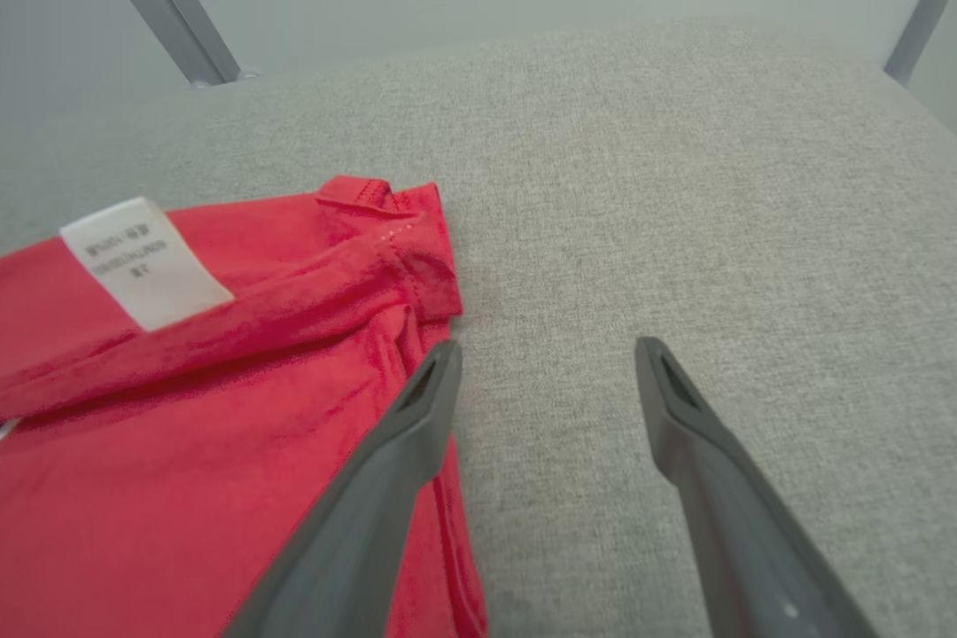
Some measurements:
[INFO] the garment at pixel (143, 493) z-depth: 5 inches
